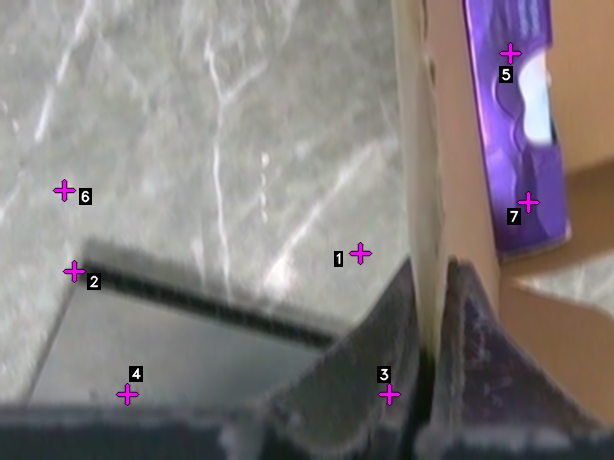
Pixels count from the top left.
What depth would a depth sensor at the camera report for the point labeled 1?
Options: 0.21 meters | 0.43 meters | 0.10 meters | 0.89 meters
0.43 meters
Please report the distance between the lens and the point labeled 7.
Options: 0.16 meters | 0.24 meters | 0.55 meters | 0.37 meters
0.37 meters
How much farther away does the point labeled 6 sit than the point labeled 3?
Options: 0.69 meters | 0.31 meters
0.31 meters
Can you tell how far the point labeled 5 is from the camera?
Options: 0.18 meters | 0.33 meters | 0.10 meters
0.33 meters
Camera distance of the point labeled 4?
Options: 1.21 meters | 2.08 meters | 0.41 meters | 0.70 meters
0.41 meters
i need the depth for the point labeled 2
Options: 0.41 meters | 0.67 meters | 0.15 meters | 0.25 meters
0.41 meters
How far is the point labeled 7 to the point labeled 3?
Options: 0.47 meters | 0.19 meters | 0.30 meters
0.30 meters
